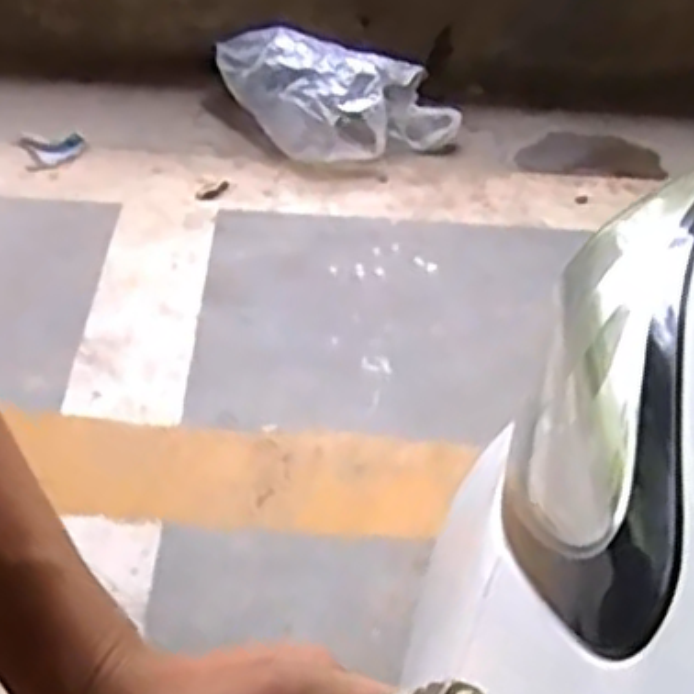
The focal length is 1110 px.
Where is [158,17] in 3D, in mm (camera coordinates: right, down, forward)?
(-298, -522, 1739)

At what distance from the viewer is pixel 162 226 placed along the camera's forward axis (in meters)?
1.594

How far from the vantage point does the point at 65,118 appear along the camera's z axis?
1.719 m

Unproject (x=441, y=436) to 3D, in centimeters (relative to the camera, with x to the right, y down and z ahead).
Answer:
(11.4, 10.8, 136.5)

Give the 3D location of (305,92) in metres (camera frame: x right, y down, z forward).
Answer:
(-0.062, -0.384, 1.670)

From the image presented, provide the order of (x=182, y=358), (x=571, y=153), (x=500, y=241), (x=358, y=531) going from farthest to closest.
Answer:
(x=571, y=153) > (x=500, y=241) > (x=182, y=358) > (x=358, y=531)

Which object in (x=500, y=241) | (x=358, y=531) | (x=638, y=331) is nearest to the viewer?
(x=638, y=331)

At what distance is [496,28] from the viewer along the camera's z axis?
174.8 cm

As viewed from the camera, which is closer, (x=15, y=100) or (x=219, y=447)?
(x=219, y=447)

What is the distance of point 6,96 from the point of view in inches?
67.03

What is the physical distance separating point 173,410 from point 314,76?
0.587m

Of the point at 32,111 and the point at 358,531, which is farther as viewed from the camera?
the point at 32,111

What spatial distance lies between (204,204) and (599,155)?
0.620 metres

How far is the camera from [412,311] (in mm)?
1501

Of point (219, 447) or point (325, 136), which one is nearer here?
point (219, 447)

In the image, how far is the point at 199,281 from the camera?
1.535 metres

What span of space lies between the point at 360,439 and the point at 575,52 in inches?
30.64

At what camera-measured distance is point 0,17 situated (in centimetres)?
175.9

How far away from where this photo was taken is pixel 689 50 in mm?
1692

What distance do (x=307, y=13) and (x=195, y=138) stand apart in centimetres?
27.2

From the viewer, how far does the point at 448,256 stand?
1.587m

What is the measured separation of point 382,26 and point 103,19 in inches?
17.63

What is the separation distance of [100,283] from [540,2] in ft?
2.652
